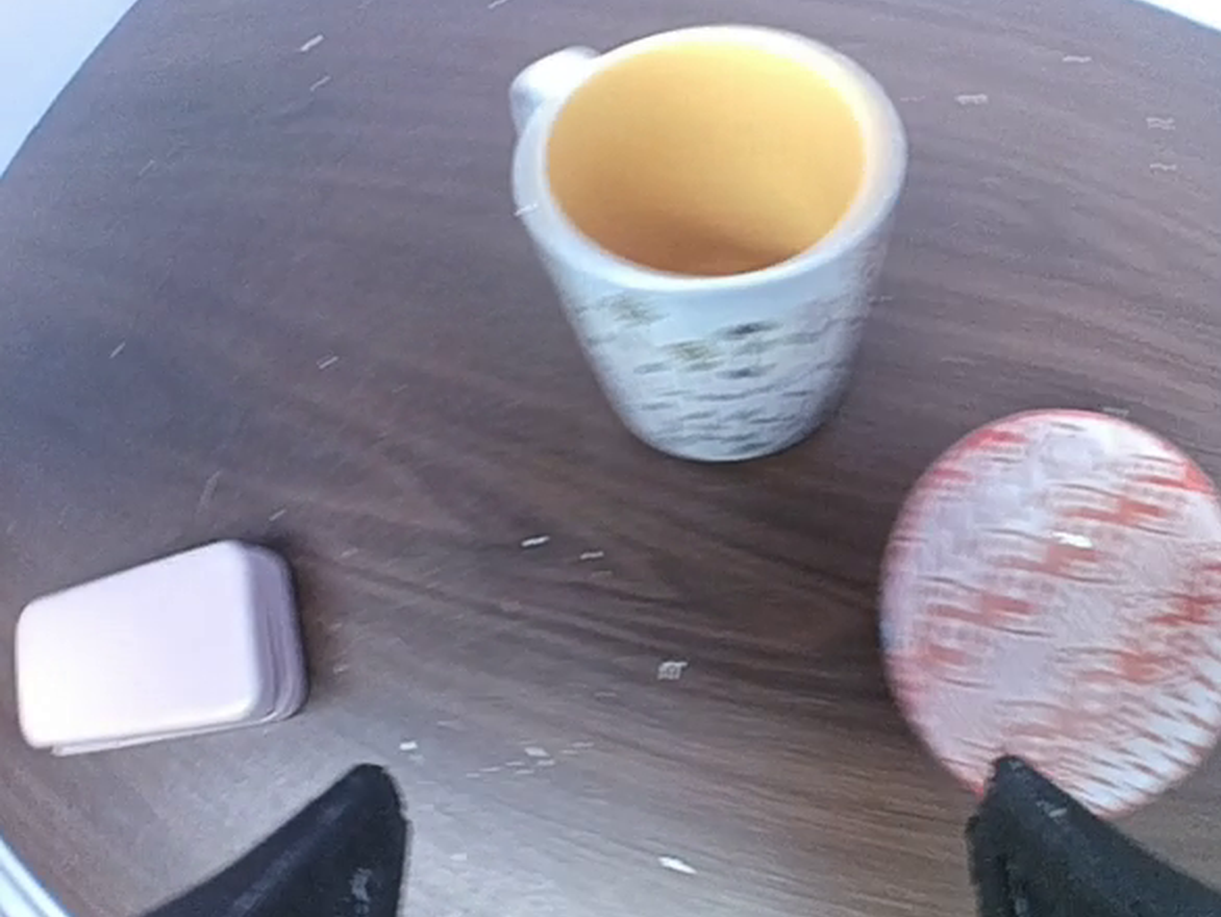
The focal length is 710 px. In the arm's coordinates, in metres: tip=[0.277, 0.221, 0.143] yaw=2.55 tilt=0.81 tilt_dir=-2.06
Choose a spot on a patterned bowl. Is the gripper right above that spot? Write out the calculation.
Patterned bowl: pixel (1067, 588)
Going straight down, the gripper lands at: (733, 752)
Gap right in the image ≈ 0.103 m
Gap up in the image ≈ 0.042 m
Image right, in the arm's axes = (cos(yaw), sin(yaw)) = (cos(2.55), sin(2.55)) = (-0.830, 0.558)
Image up, in the arm's axes = (-sin(yaw), cos(yaw)) = (-0.558, -0.830)
Move = gap right × image right + gap up × image up = 0.103 × (-0.830, 0.558) + 0.042 × (-0.558, -0.830) = (-0.109, 0.023) m
Target = tip + move = (0.277, 0.221) + (-0.109, 0.023) = (0.168, 0.244) m
Length of the move = √((-0.109)² + 0.023²) = 0.111 m
Lined up (within 0.02 m)? 0.111 ≥ 0.02, so no
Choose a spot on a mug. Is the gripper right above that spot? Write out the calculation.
Mug: pixel (711, 171)
Going straight down, the gripper lands at: (733, 752)
Gap right in the image ≈ 0.003 m
Gap up in the image ≈ 0.167 m
Image right, in the arm's axes = (cos(yaw), sin(yaw)) = (cos(2.55), sin(2.55)) = (-0.830, 0.558)
Image up, in the arm's axes = (-sin(yaw), cos(yaw)) = (-0.558, -0.830)
Move = gap right × image right + gap up × image up = 0.003 × (-0.830, 0.558) + 0.167 × (-0.558, -0.830) = (-0.096, -0.137) m
Target = tip + move = (0.277, 0.221) + (-0.096, -0.137) = (0.181, 0.084) m
Length of the move = √((-0.096)² + (-0.137)²) = 0.167 m
Lined up (within 0.02 m)? 0.167 ≥ 0.02, so no
